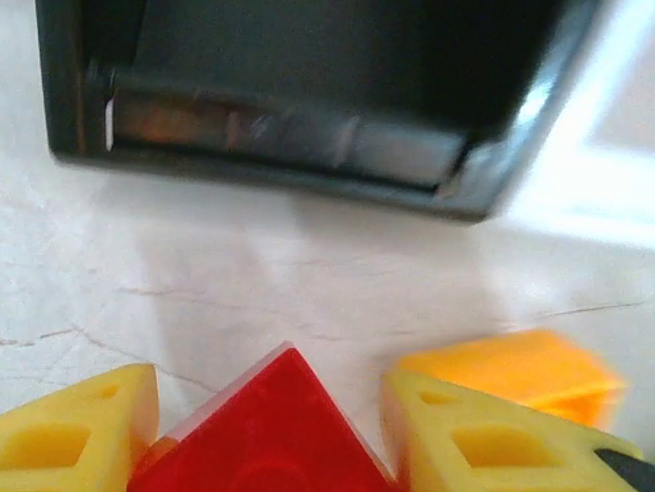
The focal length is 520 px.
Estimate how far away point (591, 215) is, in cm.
14.0
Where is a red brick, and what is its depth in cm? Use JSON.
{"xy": [269, 439], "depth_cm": 7.1}
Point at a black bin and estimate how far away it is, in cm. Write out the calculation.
Pixel: (62, 42)
Edge pixels: (40, 52), (580, 52)
Size in the image = 580 - 40 = 540 px
Real size ≈ 12.0 cm
Depth = focal length × real size / size in the image = 520 × 12.0 / 540 = 11.6 cm
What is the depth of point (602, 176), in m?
0.134
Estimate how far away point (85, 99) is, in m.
0.121
